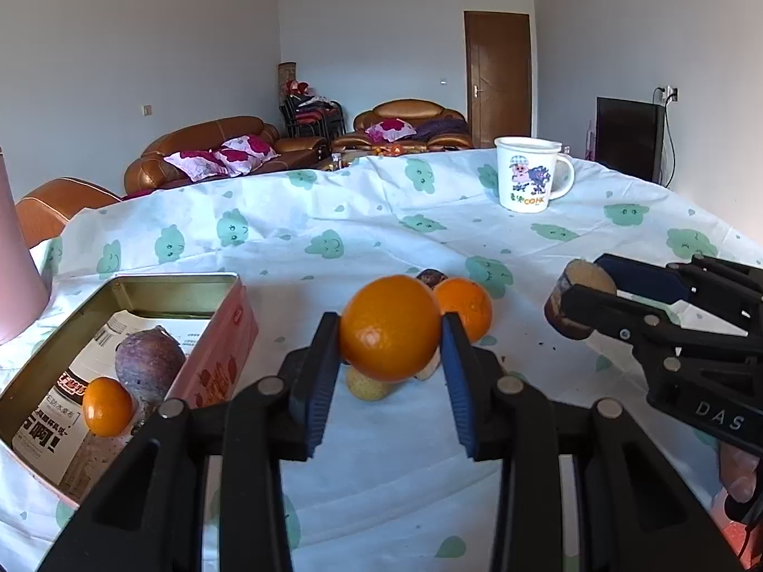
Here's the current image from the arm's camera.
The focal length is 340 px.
> In a depth map where nearer surfaces are rendered brighter, which of the white cartoon mug or the orange at column 389, row 326 would appear darker?
The white cartoon mug
> Would panning the wrist camera slightly right bring the white cartoon mug nearer the image centre?
Yes
> Stretching a string straight from the camera to each, which of the white cartoon mug or the orange at column 389, row 326 needs less string?
The orange
> Which way, left or right, should you tell someone standing in front of the camera and facing it to turn so the purple fruit at column 150, row 358 is straight ahead?
Right
> To slide the orange at column 389, row 326 away from the purple fruit at column 150, row 358, which way do I push it, left or right, from the camera's view?
Right
> To move the white cartoon mug onto the spot of the orange at column 389, row 326 by the shortest path, which way does it go in the image, left or right?
Left
